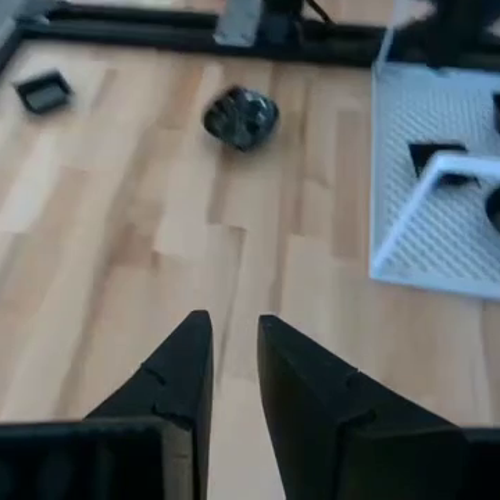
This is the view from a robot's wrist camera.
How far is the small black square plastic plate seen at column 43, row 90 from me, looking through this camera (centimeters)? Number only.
57.3

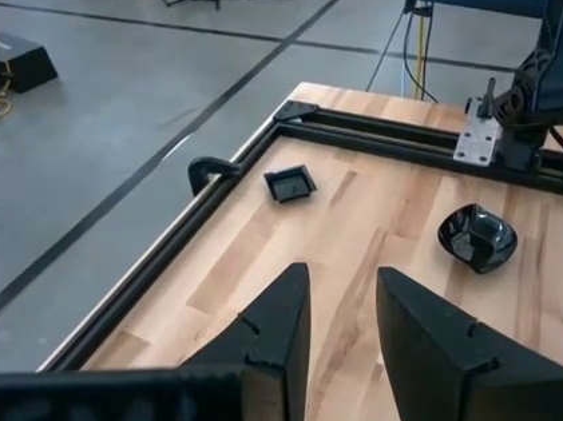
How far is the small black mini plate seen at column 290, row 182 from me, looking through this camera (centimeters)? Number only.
61.5

